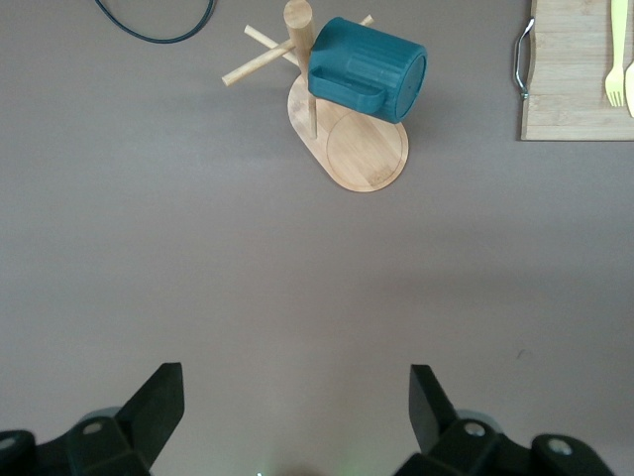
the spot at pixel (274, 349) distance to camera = 673 mm
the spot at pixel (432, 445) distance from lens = 118 mm
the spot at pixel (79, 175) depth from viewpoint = 639 mm
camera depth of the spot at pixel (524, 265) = 636 mm
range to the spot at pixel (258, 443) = 701 mm
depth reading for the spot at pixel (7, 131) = 632 mm
